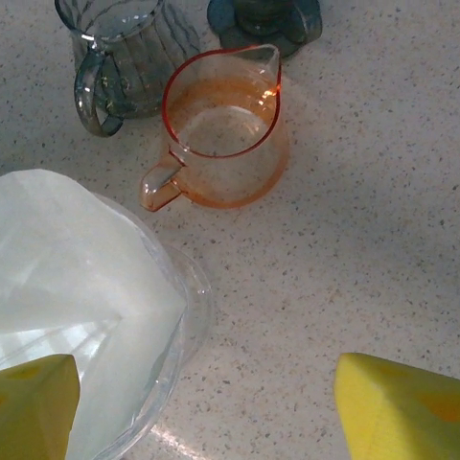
[request] What's the forward offset of the orange pitcher at (228, 133) from the fingertips along the tool axis (inches)?
[reply] 10.2
[request] Where's the orange pitcher at (228, 133) relative to the claw, left or right?
[reply] right
